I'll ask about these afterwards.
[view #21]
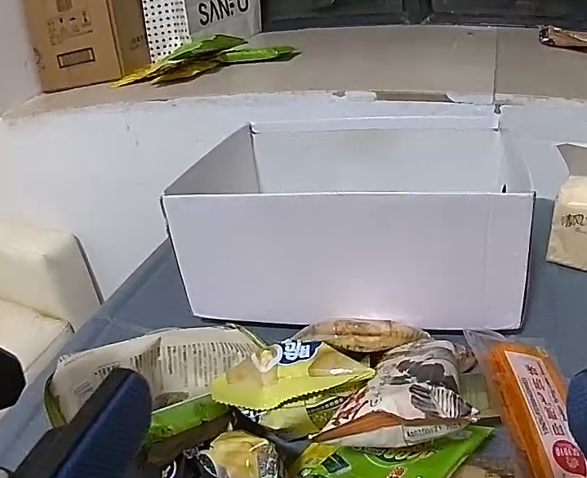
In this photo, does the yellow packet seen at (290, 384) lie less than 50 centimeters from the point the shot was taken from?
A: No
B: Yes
B: Yes
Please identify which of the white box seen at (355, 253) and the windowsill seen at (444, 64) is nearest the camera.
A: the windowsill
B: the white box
B: the white box
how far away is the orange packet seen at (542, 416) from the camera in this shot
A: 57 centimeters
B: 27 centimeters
B: 27 centimeters
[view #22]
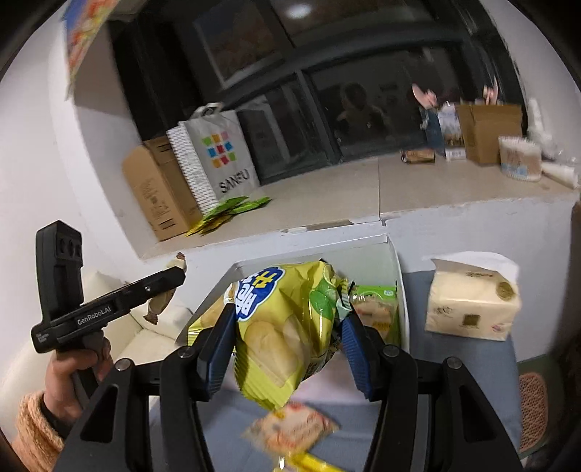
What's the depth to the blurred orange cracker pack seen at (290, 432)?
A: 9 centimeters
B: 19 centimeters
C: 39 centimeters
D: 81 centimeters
B: 19 centimeters
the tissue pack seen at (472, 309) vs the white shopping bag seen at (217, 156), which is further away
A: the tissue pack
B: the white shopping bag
B: the white shopping bag
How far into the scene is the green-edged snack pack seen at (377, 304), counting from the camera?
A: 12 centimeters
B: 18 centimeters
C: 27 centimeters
C: 27 centimeters
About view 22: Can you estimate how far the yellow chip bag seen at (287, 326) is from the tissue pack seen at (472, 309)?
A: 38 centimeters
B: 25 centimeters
B: 25 centimeters
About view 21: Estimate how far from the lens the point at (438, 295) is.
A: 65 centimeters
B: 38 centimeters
B: 38 centimeters
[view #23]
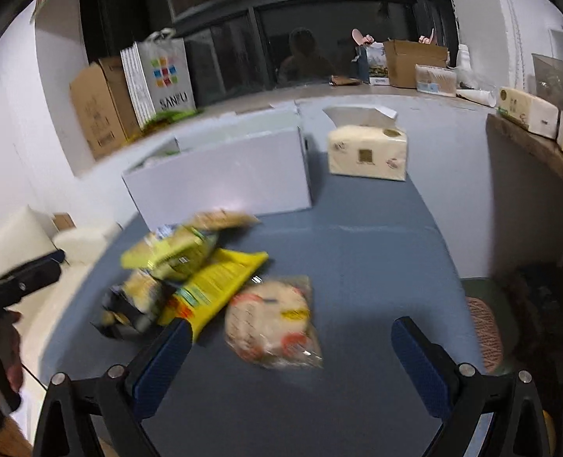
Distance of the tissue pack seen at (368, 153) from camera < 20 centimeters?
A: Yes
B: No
B: No
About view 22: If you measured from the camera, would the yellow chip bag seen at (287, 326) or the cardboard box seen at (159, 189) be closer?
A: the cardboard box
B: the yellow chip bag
B: the yellow chip bag
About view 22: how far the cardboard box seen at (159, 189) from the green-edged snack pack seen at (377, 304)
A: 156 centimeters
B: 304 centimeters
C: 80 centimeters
C: 80 centimeters
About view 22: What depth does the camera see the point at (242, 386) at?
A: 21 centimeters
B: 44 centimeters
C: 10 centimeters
C: 10 centimeters
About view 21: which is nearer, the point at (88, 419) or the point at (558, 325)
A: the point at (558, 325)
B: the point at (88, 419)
B: the point at (88, 419)
